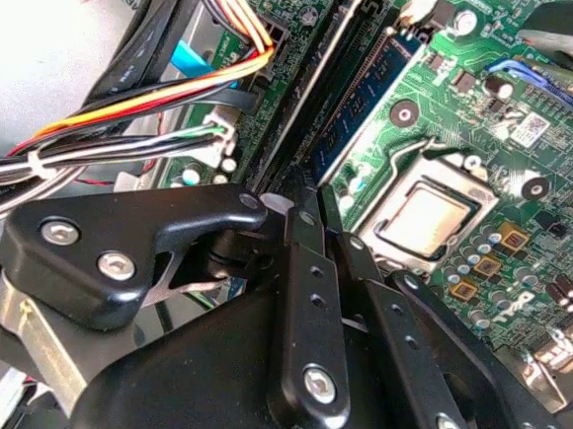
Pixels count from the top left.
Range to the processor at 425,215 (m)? Its depth is about 0.185 m.
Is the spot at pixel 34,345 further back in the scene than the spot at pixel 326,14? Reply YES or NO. NO
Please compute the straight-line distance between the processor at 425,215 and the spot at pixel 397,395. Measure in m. 0.125 m or so.
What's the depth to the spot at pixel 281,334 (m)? It's about 0.073 m away.
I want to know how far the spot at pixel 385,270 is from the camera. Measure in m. Roughly 0.208 m.
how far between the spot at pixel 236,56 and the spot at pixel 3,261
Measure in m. 0.115 m or so.
